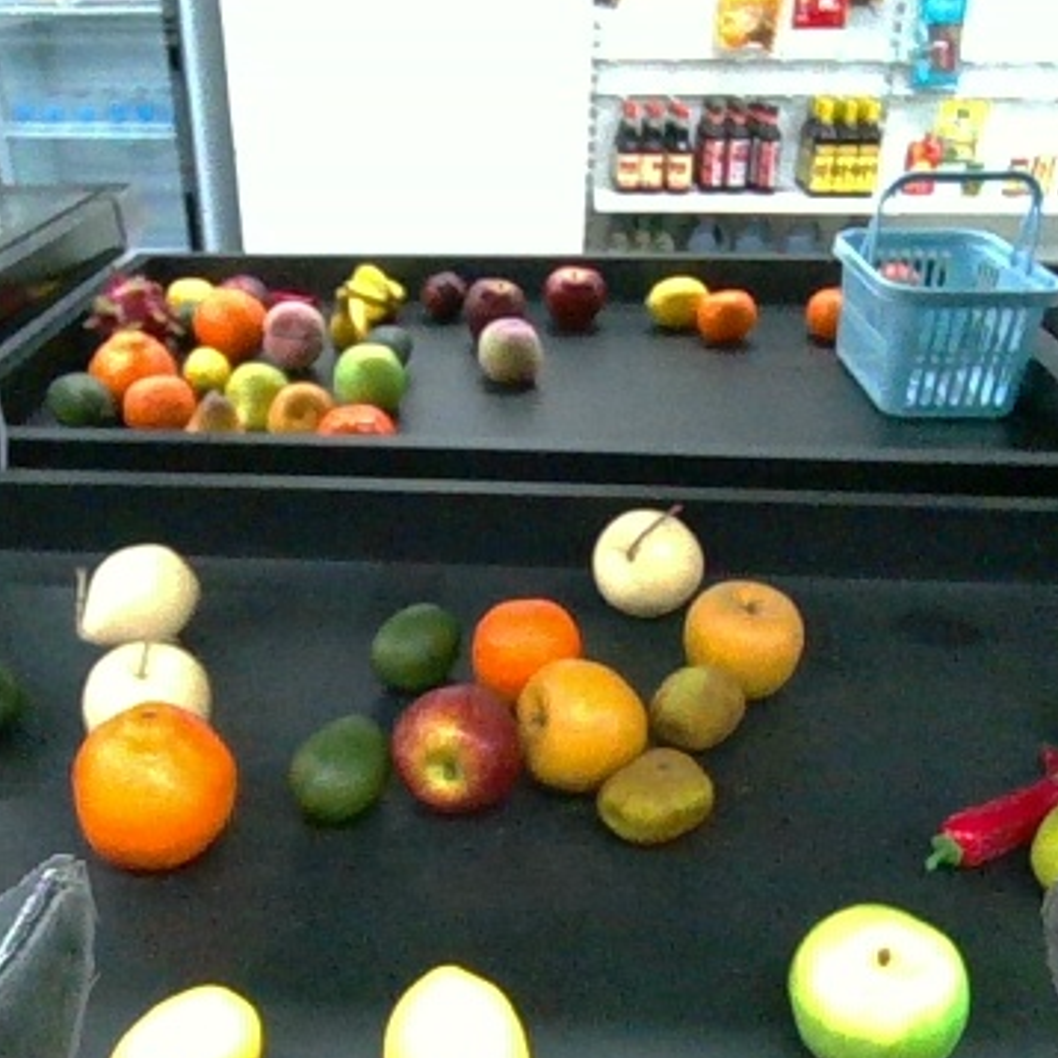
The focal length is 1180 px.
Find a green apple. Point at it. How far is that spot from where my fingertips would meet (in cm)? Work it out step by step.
Where the fingertips would meet: at (556, 904), depth ≈ 10.0 cm
Green apple: at (882, 982), depth ≈ 56.0 cm
Forward = object depth - fingertip depth = 56.0 - 10.0 = 46.0 cm
Right of the fingertips ≈ 19.2 cm
Down from the fingertips ≈ 14.1 cm
Distance = sqrt(forward^2 + right^2 + down^2) = sqrt(46.0^2 + 19.2^2 + 14.1^2) = 51.8 cm
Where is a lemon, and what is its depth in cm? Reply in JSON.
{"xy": [453, 1032], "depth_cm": 54.2}
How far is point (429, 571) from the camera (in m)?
1.04
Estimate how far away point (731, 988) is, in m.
0.63
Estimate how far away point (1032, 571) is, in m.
1.02
